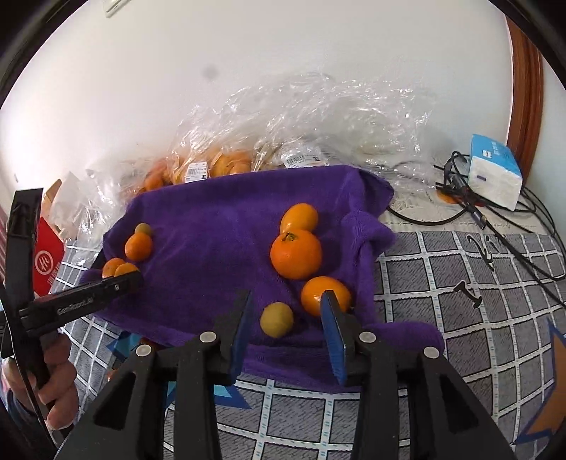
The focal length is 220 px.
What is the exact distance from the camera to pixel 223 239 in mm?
235

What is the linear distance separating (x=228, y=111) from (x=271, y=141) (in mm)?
86

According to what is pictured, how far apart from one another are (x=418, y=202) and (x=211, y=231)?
0.834 ft

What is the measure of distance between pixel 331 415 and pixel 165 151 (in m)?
0.552

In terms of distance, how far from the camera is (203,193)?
281mm

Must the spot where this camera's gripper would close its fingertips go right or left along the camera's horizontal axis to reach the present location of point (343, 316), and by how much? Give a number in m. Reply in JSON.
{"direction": "right", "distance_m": 0.025}

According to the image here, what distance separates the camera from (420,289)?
0.156 m

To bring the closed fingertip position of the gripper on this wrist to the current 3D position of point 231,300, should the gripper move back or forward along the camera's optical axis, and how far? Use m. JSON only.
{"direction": "forward", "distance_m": 0.051}

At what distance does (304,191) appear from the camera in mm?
250

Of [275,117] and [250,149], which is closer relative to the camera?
[275,117]

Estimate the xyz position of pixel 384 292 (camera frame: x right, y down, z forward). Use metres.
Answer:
(0.080, 0.042, 0.165)

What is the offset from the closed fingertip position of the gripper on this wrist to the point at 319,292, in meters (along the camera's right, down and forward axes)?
(0.021, -0.001, 0.016)

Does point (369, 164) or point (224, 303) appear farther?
point (369, 164)

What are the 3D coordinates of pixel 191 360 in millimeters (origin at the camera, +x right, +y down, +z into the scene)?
(-33, 41, 61)

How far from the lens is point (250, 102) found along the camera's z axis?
29.1 cm

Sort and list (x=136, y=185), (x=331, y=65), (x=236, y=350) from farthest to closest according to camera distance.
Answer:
(x=136, y=185) → (x=331, y=65) → (x=236, y=350)

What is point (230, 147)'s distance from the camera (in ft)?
1.092

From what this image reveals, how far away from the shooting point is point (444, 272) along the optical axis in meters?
0.157

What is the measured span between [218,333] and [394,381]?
67mm

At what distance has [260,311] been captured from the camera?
0.168 m

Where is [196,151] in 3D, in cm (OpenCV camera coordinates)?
(-16.3, -16.0, 34.5)

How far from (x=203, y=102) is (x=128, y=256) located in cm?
31.3

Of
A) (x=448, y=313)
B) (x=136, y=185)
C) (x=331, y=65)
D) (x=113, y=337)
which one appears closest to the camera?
(x=448, y=313)

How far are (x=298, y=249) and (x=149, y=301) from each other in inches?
6.56

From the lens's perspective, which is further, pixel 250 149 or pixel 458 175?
pixel 250 149

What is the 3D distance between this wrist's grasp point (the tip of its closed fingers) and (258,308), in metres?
0.051

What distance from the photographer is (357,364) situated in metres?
0.068
